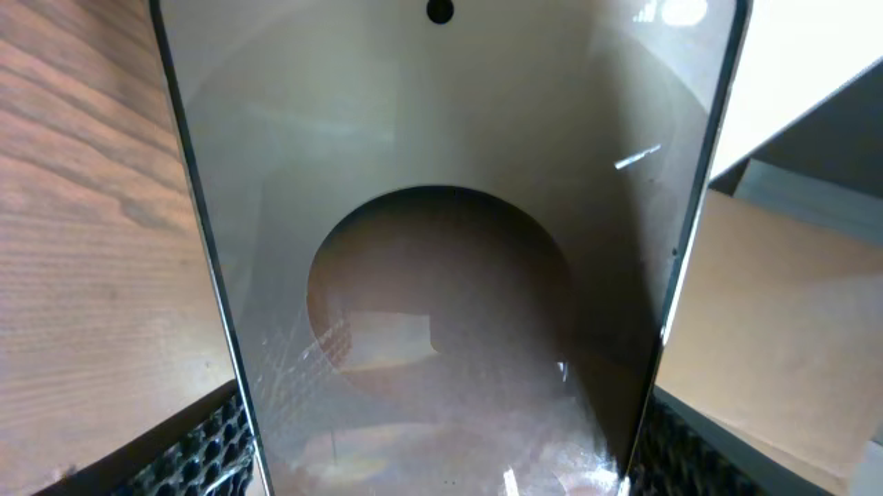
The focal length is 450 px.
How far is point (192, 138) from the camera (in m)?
0.07
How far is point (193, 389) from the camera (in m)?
0.30
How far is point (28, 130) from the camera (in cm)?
15.7
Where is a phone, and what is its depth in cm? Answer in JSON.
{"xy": [449, 149], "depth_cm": 6.9}
